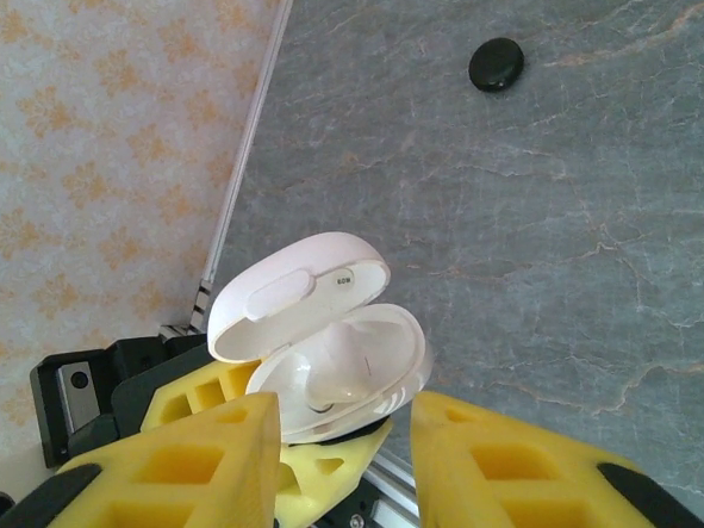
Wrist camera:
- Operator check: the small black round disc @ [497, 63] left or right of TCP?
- The small black round disc @ [497, 63]? right.
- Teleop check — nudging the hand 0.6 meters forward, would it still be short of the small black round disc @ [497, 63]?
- Nope.
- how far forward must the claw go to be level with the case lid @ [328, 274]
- Estimated 21 millimeters.
